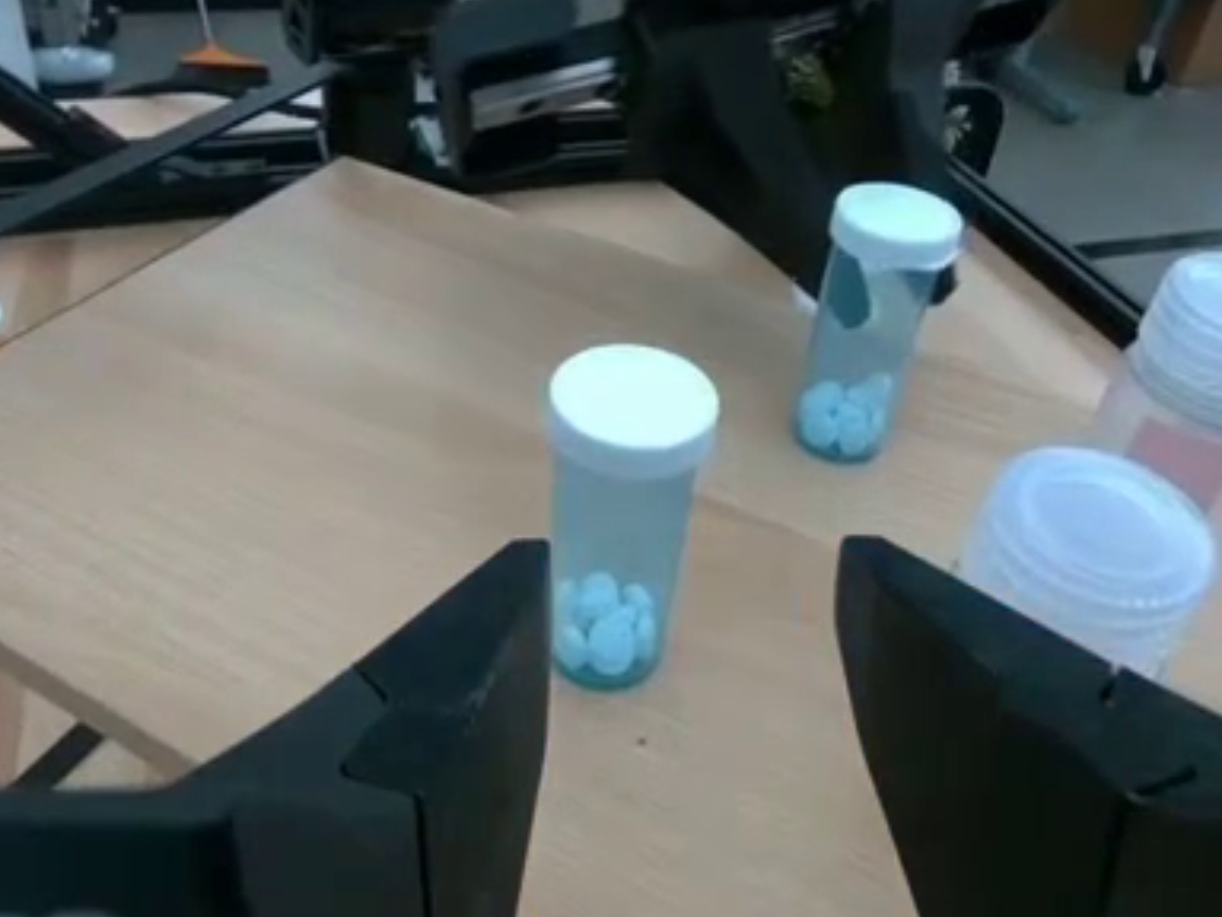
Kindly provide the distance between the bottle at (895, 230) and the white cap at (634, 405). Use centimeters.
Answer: 8.4 cm
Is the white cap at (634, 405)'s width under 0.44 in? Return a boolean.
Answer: false
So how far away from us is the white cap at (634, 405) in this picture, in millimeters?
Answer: 154 mm
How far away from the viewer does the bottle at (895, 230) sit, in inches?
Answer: 8.2 in
